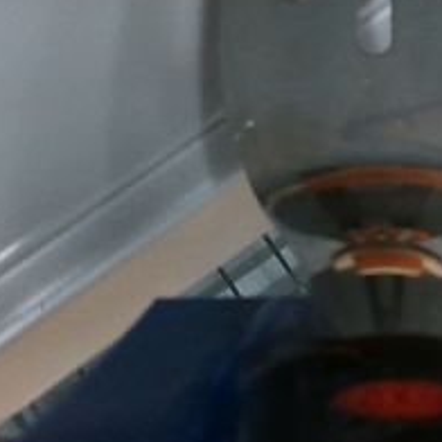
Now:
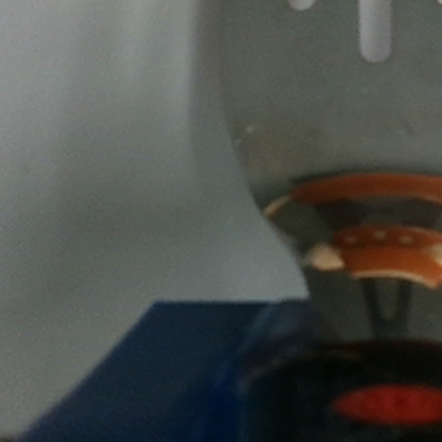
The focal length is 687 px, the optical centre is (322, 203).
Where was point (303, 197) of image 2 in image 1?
moved
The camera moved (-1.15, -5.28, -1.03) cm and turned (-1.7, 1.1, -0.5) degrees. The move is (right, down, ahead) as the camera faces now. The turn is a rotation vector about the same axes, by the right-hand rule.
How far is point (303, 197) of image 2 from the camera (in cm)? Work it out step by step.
Match in image 1: it moved, so can't triangulate
Depth by eye ~ 10.1 cm
